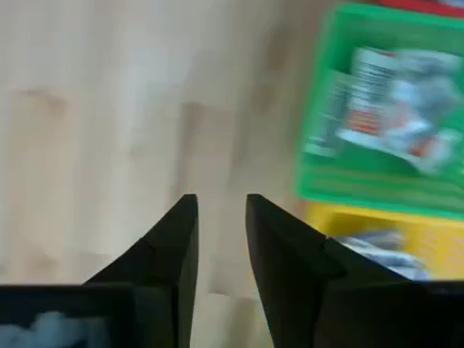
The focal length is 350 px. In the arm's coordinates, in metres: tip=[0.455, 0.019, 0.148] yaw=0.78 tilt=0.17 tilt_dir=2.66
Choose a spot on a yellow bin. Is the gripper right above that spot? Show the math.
Yellow bin: pixel (456, 246)
Going straight down, the gripper lands at: (221, 139)
Error right in the picture ≈ 0.173 m
Error up in the picture ≈ -0.074 m
Picture right, in the arm's axes = (cos(yaw), sin(yaw)) = (cos(0.78), sin(0.78)) = (0.711, 0.703)
Picture up, in the arm's axes = (-sin(yaw), cos(yaw)) = (-0.703, 0.711)
Move = error right × picture right + error up × picture up = 0.173 × (0.711, 0.703) + (-0.074) × (-0.703, 0.711) = (0.175, 0.069) m
New position = tip + move = (0.455, 0.019) + (0.175, 0.069) = (0.630, 0.088) m
Distance to move = √(0.175² + 0.069²) = 0.188 m
Lined up (within 0.02 m)? 0.188 ≥ 0.02, so no
